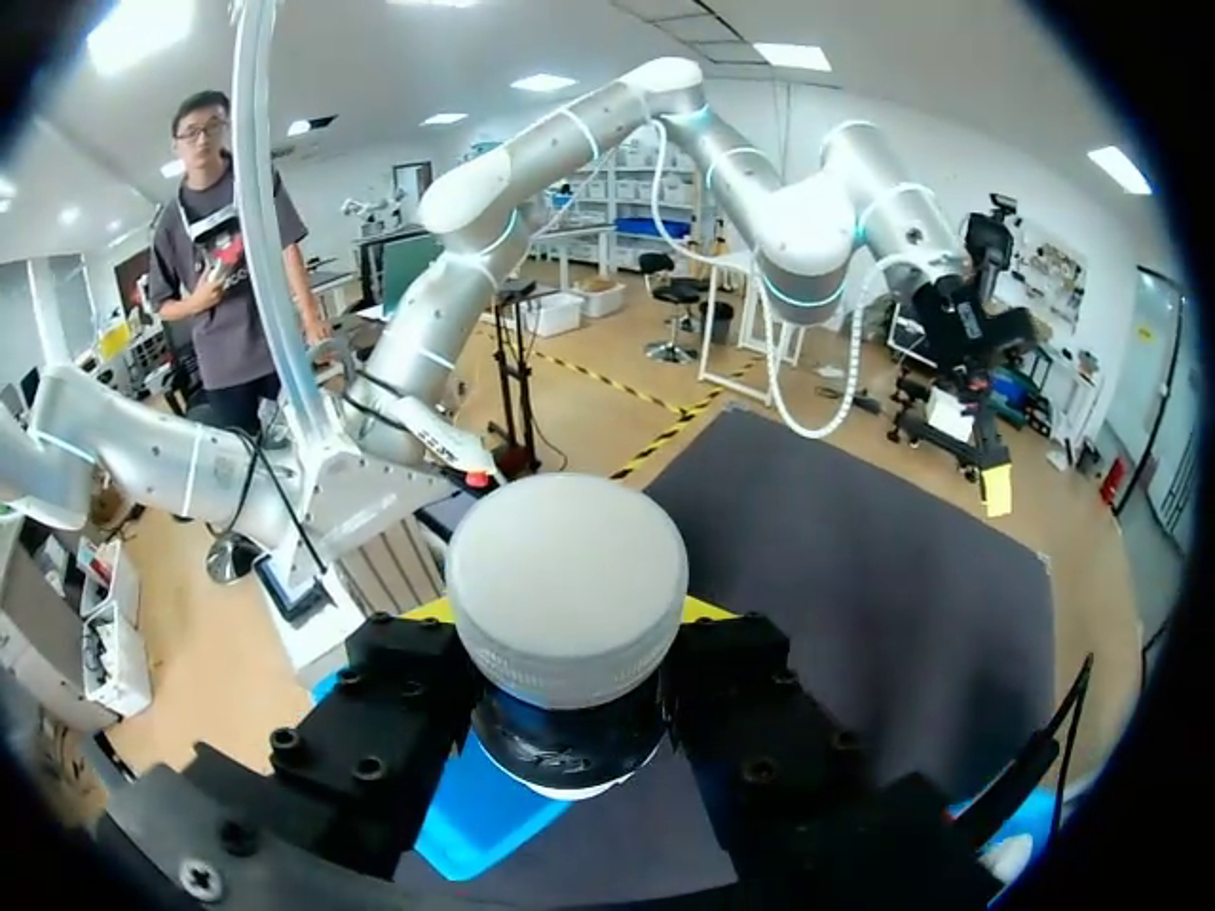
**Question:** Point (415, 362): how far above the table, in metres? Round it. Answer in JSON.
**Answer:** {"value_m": 0.12}

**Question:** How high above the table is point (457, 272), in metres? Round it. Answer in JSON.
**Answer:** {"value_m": 0.21}

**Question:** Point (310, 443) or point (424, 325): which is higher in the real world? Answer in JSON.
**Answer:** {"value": "point (424, 325)"}

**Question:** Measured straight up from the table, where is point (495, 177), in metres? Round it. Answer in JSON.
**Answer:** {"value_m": 0.35}

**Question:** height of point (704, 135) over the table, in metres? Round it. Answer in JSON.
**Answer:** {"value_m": 0.42}

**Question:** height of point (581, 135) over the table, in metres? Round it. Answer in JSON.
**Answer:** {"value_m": 0.41}

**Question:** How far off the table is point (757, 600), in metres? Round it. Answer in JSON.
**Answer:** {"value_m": 0.00}

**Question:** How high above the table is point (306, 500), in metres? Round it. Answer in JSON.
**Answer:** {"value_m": 0.04}

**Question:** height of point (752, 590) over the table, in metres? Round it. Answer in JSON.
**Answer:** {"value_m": 0.00}

